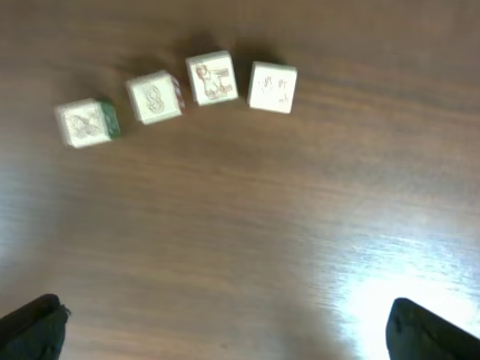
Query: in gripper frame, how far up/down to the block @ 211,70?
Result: 3.6 cm up
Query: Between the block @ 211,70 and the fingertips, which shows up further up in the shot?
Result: The block @ 211,70
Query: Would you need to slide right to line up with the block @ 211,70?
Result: No
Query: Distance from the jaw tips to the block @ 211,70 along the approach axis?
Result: 19.8 cm
